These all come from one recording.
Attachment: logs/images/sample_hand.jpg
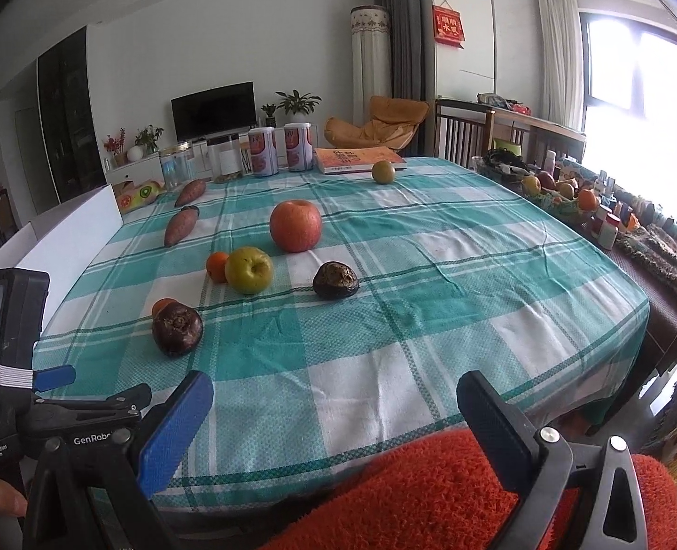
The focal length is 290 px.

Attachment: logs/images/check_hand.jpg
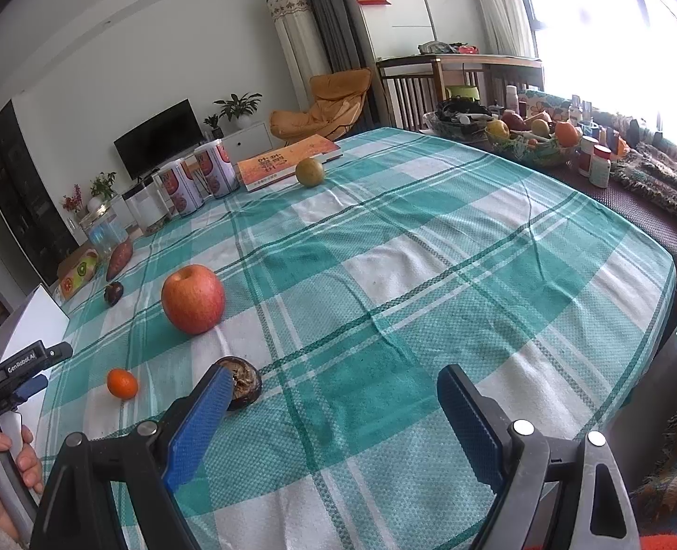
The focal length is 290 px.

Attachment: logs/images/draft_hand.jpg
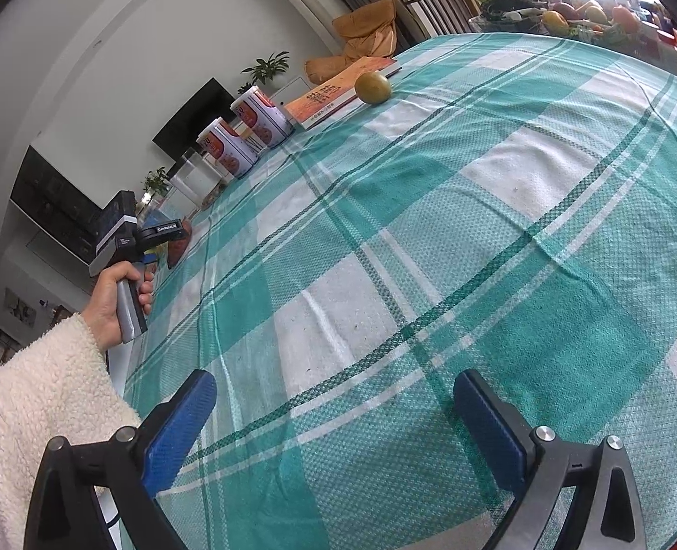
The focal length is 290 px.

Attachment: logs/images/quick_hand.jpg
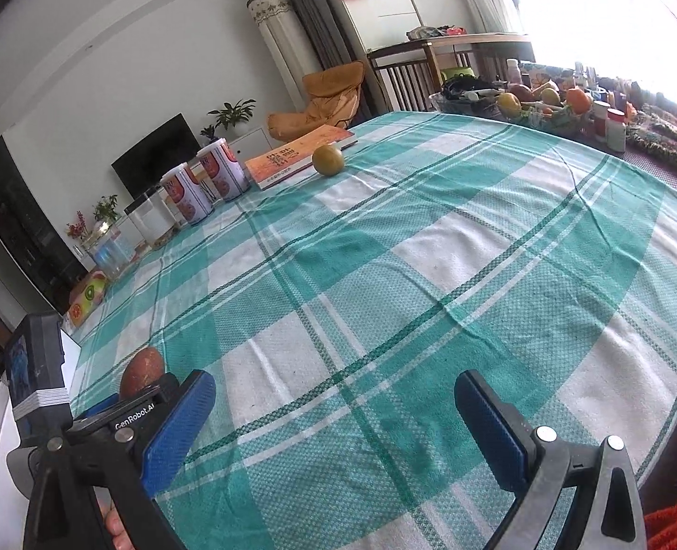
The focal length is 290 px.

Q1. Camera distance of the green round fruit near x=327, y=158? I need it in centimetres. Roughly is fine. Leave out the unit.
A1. 41

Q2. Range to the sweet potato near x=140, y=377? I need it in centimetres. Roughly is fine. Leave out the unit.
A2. 20

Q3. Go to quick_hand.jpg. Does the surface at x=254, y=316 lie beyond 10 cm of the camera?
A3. yes

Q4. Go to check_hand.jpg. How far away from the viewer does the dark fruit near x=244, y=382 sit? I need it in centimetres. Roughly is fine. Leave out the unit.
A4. 19

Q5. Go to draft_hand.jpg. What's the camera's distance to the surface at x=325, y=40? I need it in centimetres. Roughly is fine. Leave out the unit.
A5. 202

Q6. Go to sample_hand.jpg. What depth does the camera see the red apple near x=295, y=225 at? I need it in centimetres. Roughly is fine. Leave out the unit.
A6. 33

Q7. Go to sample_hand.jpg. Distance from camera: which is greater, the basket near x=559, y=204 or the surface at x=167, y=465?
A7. basket near x=559, y=204

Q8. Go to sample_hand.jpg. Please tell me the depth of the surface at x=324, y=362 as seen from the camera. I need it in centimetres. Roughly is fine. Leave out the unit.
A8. 22

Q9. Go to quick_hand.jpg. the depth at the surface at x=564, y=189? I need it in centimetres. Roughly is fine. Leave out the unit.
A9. 22

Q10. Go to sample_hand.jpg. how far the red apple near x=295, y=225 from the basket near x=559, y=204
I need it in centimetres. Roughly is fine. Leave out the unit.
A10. 68

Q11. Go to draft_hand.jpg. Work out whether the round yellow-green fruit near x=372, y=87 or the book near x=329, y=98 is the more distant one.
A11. book

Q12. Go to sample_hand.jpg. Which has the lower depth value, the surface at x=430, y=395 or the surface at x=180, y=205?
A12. surface at x=430, y=395

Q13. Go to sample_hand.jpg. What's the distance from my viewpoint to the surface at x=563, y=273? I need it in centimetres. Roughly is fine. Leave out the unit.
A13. 30

